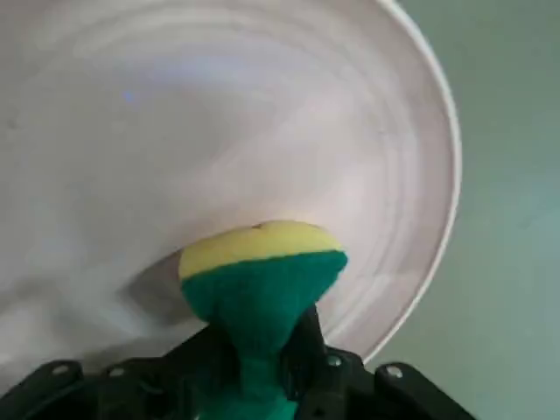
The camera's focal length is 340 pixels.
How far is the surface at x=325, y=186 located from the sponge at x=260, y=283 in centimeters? 5.1 cm
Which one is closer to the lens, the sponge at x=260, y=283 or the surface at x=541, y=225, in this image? the sponge at x=260, y=283
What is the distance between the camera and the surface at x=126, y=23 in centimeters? 9.5 cm
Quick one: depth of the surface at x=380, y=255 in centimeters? 16.8 cm
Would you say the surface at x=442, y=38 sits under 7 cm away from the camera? no
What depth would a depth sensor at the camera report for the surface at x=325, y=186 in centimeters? 14.7 cm
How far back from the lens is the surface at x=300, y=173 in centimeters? 14.0 cm
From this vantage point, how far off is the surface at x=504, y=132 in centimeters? 17.8 cm
